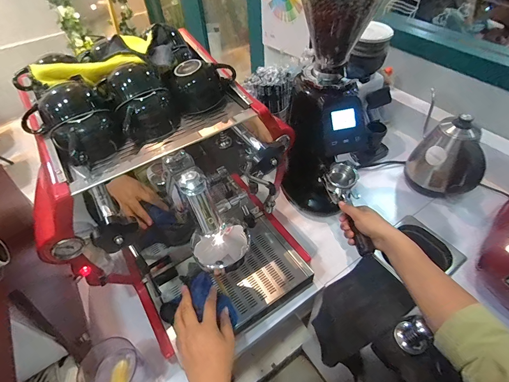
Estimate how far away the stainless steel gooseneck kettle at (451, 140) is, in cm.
74.0
